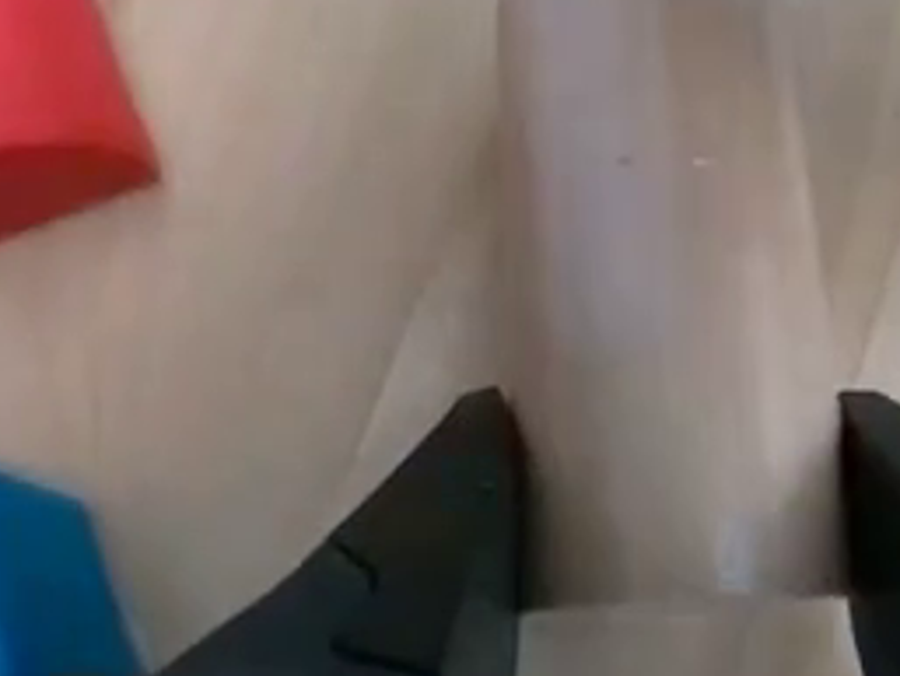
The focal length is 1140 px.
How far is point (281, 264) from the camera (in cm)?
12.2
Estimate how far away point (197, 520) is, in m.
0.11
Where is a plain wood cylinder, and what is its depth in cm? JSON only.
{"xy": [667, 330], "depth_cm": 9.4}
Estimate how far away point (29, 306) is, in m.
0.12
